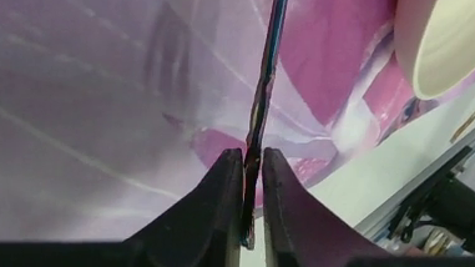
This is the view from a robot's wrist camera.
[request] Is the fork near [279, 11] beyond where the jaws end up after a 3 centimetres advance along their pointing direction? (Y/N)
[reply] N
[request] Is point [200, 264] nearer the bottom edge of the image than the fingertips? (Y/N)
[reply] Y
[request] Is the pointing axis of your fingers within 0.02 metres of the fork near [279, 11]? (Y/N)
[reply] N
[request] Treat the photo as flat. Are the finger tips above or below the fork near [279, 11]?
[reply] below
